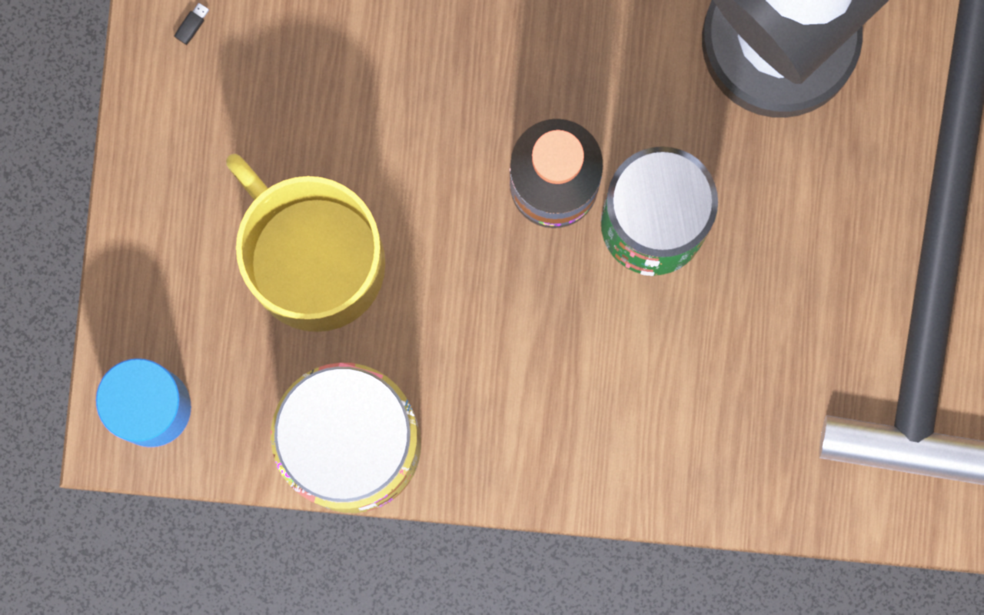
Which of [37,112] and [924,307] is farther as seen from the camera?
[37,112]

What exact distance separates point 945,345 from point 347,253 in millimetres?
376

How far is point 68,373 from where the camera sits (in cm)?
294.2

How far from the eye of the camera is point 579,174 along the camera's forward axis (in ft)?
6.32

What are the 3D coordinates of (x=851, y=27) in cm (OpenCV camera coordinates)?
(20.5, -16.0, 185.3)

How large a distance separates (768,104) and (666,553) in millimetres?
978

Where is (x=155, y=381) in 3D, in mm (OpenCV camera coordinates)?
(-202, 45, 1952)

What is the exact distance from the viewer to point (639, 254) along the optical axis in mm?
1929

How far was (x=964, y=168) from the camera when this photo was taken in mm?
2018

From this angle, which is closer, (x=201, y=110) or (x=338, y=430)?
(x=338, y=430)

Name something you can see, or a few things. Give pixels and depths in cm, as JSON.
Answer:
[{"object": "bottle", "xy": [555, 173], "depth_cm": 190.6}, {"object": "jar", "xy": [346, 437], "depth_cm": 189.0}]

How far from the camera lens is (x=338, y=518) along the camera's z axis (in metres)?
2.93

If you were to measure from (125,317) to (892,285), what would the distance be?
1.578ft

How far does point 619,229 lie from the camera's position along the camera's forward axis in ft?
6.29

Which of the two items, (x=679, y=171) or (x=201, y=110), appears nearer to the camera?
(x=679, y=171)

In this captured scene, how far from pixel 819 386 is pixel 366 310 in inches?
11.31

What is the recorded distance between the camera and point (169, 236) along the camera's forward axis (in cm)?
204.0

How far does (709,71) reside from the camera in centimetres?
204.1
